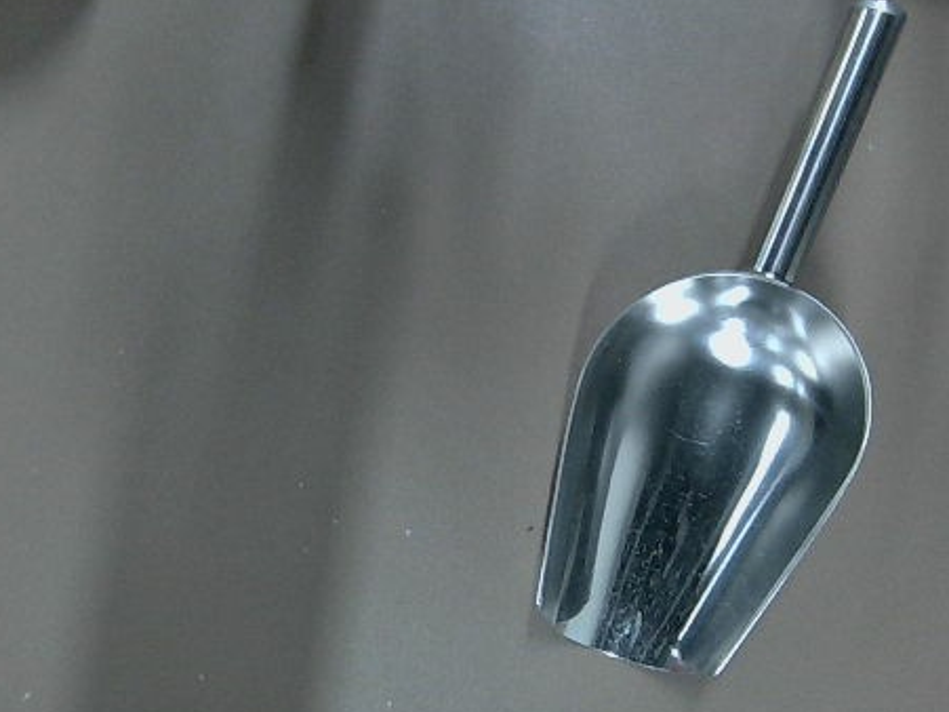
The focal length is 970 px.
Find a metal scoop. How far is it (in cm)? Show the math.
Pixel: (716, 434)
Endpoints: (671, 282), (868, 411)
Span in the image = sqrt((868 - 671)^2 + (411 - 282)^2) = 235 px
Real span: about 7.8 cm
Distance = focal length * real span / span in the image = 970 * 7.8 / 235 = 32.2 cm
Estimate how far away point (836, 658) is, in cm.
36.4
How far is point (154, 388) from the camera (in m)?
0.362
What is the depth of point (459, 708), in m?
0.363
